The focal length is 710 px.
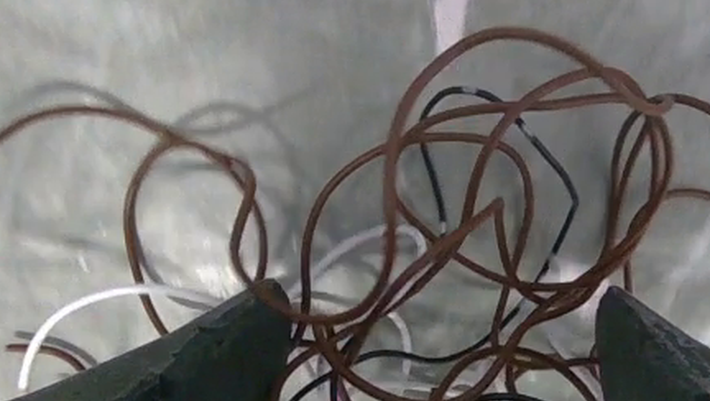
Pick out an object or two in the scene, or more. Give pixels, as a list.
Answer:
- cables (464, 221)

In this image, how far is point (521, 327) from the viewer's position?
168mm

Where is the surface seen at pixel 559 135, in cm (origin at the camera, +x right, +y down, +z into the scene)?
(4.5, -1.4, 15.1)

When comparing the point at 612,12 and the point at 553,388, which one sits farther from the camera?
the point at 553,388

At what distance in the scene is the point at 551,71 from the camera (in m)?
0.15

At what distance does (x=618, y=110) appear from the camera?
0.15m

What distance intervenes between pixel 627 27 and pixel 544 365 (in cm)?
8.4

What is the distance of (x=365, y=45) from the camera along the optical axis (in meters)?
0.15

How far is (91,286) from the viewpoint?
17.4 centimetres

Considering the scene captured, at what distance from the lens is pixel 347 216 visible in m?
0.16

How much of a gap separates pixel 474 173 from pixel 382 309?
4.0cm

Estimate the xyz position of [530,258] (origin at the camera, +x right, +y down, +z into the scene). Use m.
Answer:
(0.041, 0.014, 0.162)

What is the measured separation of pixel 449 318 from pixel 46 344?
0.314ft

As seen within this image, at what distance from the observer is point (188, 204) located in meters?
0.16

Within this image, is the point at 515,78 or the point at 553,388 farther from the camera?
the point at 553,388

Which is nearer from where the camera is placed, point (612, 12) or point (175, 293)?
point (612, 12)

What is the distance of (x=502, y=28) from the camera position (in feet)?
0.47

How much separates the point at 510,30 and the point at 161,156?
3.11 inches
